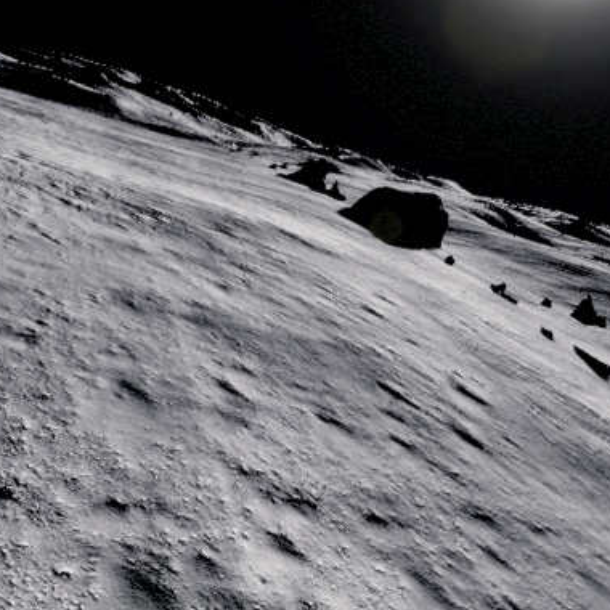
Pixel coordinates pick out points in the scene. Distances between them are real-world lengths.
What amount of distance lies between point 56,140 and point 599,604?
56150 millimetres

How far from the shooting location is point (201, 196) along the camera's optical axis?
118 ft

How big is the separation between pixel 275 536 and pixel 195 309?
7768mm

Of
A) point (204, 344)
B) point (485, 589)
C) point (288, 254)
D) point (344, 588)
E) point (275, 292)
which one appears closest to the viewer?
point (344, 588)

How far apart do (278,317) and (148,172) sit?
32.1m

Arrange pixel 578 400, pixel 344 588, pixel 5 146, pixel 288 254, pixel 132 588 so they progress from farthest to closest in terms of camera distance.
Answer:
pixel 5 146 > pixel 288 254 > pixel 578 400 > pixel 344 588 > pixel 132 588

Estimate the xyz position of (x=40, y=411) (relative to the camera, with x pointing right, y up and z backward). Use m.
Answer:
(-3.89, -1.60, -7.86)

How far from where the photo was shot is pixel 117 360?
9.97 meters

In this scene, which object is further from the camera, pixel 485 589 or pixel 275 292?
pixel 275 292

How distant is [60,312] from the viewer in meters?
11.1

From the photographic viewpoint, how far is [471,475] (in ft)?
36.3

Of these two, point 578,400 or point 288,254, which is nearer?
point 578,400

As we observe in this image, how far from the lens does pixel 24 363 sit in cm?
890

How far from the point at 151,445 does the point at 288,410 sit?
332 centimetres

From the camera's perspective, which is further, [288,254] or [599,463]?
[288,254]

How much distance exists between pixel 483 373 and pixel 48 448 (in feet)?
48.8

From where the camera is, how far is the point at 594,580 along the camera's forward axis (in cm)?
934

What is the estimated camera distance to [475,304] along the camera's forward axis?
34.7m

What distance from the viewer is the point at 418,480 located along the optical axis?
10015 mm

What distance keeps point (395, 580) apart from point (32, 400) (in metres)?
6.03

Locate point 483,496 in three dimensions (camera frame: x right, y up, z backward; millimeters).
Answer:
(3782, -4049, -10501)

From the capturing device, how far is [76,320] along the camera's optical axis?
35.9 feet

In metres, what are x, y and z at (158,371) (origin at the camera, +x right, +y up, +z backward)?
(-2.79, -1.30, -10.05)
